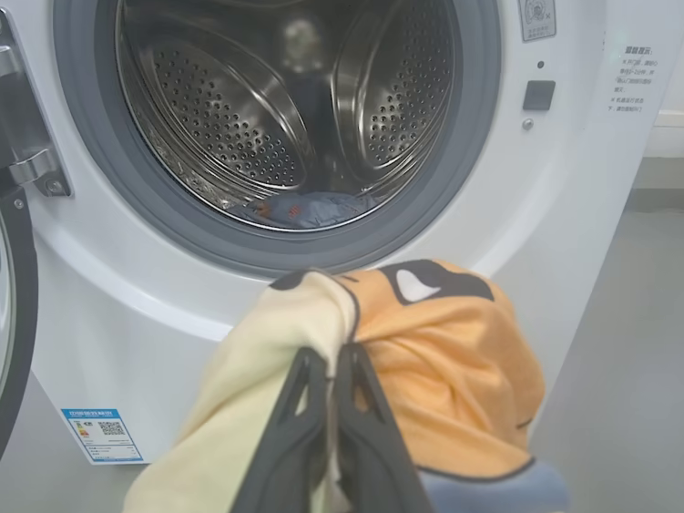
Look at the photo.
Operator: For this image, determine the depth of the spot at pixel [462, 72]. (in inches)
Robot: 13.2 inches
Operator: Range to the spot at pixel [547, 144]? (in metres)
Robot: 0.360 metres
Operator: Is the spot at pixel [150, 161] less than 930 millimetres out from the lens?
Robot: yes
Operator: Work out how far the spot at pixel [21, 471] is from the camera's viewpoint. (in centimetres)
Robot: 55.0 centimetres
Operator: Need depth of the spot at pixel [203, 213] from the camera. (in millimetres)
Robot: 437 millimetres
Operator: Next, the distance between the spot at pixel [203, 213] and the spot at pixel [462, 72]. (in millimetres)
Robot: 264 millimetres
